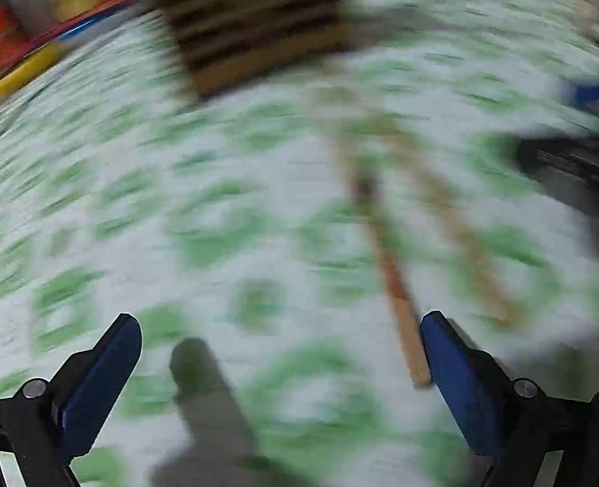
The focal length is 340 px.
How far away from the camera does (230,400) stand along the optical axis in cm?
11.0

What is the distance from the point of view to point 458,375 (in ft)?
0.276

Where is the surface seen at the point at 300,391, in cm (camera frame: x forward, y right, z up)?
(10.9, 0.1, -5.0)

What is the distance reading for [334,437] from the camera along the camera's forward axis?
99 millimetres

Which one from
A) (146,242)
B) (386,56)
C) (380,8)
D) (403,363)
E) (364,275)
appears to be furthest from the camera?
(380,8)

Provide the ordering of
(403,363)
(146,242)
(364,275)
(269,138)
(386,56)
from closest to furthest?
1. (403,363)
2. (364,275)
3. (146,242)
4. (269,138)
5. (386,56)

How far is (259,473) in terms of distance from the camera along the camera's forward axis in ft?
0.308

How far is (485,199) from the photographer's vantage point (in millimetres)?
139

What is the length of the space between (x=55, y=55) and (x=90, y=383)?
0.647 metres

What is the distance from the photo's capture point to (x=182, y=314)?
0.130 meters

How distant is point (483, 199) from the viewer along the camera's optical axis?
0.457 ft

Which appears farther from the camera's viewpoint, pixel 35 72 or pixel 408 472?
pixel 35 72

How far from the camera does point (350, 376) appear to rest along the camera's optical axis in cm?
10.9

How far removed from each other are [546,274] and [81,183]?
0.263 m

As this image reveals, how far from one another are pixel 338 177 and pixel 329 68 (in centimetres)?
10.7

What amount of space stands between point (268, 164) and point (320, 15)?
4.98 inches

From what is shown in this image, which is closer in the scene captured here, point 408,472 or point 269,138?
point 408,472

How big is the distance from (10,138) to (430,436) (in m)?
0.452

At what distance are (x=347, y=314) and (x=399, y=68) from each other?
0.573 ft

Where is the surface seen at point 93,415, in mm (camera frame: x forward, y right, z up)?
(70, -53, -47)

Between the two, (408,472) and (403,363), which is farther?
(403,363)

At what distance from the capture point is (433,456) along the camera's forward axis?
0.291 ft

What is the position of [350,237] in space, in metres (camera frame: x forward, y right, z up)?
(0.140, 0.021, 0.002)
